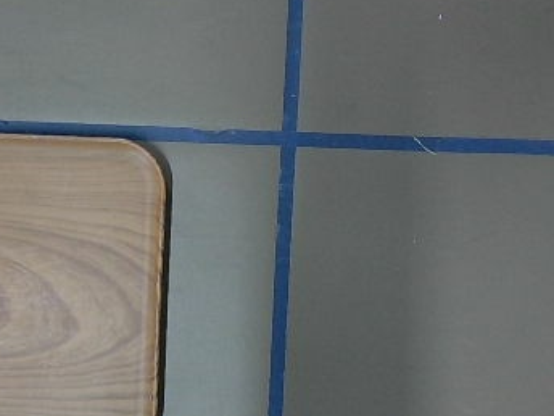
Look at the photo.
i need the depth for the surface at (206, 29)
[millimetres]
494 mm.
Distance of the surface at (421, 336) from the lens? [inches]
It's roughly 20.7 in from the lens.
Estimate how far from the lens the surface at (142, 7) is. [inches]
19.3 in.
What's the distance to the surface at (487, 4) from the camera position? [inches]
19.9 in or so.
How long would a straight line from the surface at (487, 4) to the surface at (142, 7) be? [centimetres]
Best guess: 22.9 cm.
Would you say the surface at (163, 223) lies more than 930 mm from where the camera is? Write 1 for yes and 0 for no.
0
